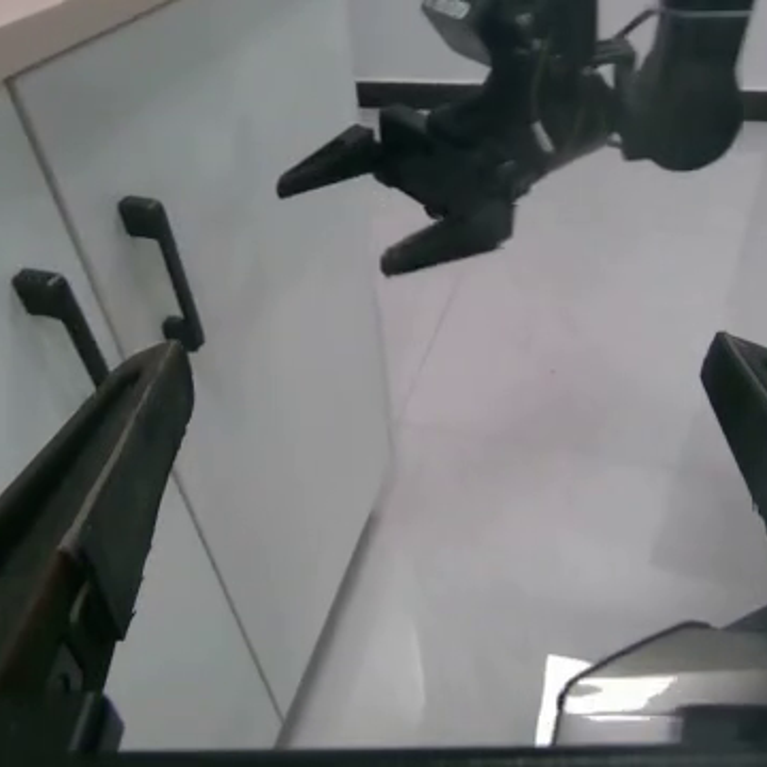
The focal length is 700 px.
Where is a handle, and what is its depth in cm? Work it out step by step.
Position in the image: (45, 295)
Edges: (24, 270), (103, 357)
Size in the image = √((103 - 24)² + (357 - 270)²) = 118 px
Actual size ≈ 5.4 cm
Distance from the camera = focal length · actual size / size in the image = 700 · 5.4 / 118 = 32.0 cm
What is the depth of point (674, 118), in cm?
41.9
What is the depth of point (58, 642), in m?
0.077
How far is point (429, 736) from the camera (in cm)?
79.5
